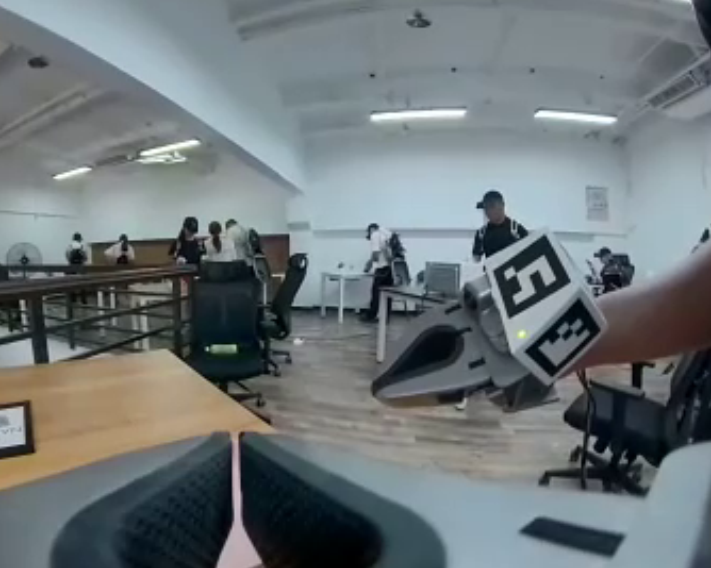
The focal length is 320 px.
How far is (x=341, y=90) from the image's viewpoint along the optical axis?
4.230 metres

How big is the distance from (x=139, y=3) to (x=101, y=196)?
13.427 ft

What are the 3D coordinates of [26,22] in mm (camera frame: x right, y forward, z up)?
(-1190, 612, 1130)

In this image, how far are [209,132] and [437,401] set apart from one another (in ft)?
9.009

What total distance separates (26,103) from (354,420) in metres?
5.392

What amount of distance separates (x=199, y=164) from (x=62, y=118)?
7.782ft

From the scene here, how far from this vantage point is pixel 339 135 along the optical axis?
520.3 centimetres

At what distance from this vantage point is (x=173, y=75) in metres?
1.679

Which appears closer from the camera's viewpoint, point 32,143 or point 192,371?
point 192,371

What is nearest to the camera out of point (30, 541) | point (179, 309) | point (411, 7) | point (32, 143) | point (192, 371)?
point (30, 541)

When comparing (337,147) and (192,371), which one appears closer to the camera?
(192,371)

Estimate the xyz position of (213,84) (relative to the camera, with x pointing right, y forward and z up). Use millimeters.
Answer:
(-1055, 2247, 1709)

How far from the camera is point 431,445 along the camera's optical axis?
193.2cm

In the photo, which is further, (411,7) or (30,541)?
(411,7)

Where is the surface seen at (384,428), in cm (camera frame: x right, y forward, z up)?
(22.3, 207.2, -92.5)

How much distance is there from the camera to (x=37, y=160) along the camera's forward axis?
3.493 m

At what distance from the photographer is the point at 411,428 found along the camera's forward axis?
2.110 meters

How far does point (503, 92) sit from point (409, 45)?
1.885m

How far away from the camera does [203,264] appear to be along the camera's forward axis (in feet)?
7.017

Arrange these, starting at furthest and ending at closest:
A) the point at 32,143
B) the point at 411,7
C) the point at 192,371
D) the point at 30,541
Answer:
the point at 32,143
the point at 411,7
the point at 192,371
the point at 30,541

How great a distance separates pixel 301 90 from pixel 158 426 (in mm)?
4688

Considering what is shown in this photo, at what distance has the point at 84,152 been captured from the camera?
3.812 metres

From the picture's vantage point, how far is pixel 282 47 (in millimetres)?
3097
